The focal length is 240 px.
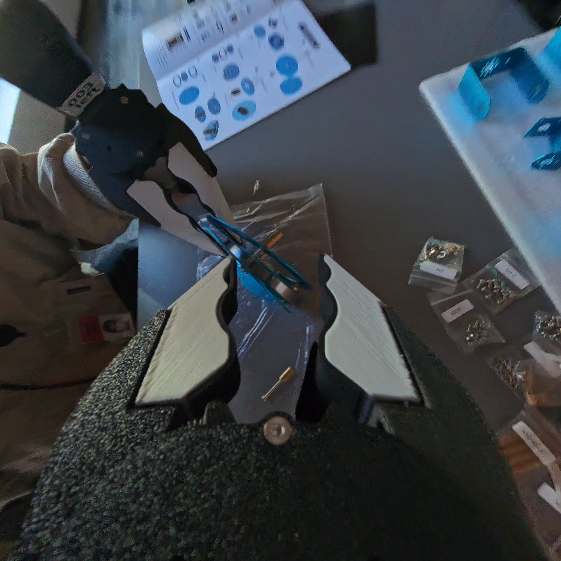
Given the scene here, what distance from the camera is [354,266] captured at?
26.6 cm

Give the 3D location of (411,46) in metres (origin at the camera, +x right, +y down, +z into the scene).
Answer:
(0.182, -0.327, 0.329)

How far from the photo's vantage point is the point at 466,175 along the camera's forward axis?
0.264m

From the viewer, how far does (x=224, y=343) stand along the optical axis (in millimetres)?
77

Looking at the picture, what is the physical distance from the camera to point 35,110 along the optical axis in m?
1.569

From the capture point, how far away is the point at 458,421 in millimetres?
57

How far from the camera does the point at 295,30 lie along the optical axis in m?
0.385

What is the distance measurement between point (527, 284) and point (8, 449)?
59.5cm

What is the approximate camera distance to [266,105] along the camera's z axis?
0.361 m

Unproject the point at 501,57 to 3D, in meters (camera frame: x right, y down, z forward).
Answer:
(0.250, -0.252, 0.266)

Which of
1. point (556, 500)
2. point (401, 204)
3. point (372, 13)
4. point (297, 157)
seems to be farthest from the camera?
point (372, 13)

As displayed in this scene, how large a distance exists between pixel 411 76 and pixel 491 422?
410mm

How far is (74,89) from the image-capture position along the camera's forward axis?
0.535 feet

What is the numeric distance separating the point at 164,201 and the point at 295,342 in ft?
0.618

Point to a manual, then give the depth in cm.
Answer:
(242,69), 39.1 cm

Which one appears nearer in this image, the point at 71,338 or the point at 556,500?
the point at 556,500

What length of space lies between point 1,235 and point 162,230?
0.665 ft

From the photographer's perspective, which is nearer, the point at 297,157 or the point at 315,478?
the point at 315,478
